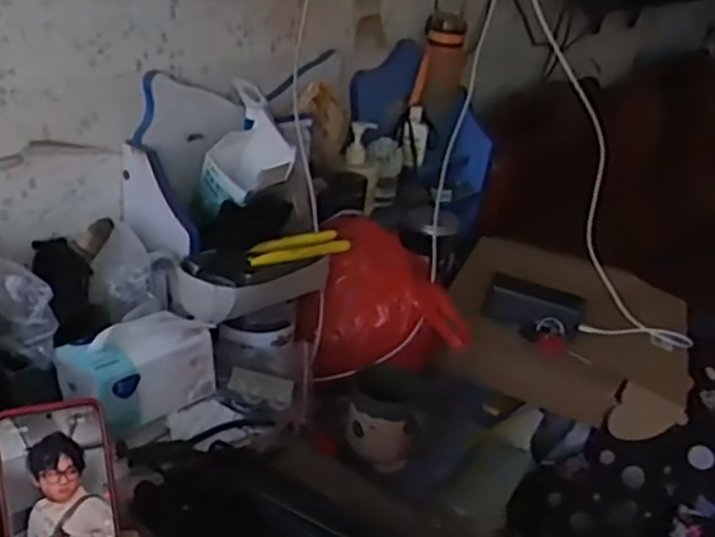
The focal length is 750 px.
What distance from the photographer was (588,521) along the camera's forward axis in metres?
1.33

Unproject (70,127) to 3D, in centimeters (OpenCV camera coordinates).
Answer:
(-32.9, -16.1, 84.3)

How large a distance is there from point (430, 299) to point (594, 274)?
32.3 centimetres

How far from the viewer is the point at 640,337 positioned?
1.10 meters

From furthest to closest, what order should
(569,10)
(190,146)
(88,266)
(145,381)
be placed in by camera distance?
(569,10), (190,146), (88,266), (145,381)

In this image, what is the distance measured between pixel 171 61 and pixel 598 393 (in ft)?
2.29

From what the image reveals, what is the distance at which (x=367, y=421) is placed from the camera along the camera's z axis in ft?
2.81

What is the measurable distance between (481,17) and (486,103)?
0.27 m

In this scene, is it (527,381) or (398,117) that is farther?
(398,117)

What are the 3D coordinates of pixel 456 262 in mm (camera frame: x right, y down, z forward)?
(160, -8, 1257)

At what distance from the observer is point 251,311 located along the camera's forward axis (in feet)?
3.00

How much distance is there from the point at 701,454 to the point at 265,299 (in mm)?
781

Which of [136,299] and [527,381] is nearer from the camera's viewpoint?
[136,299]

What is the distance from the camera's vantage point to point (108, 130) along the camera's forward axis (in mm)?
883

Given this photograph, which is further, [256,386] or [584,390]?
[584,390]

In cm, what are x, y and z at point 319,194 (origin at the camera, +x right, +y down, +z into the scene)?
(-5.4, -10.4, 105.9)

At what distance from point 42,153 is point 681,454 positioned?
106.7 cm

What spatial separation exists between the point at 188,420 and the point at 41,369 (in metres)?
0.16

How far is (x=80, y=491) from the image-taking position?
514mm

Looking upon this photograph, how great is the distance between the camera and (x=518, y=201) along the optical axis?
5.393 feet

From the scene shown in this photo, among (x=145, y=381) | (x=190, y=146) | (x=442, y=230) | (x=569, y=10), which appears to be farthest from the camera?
(x=569, y=10)

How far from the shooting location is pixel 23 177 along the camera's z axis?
0.82m

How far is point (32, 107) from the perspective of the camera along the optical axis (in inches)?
31.40
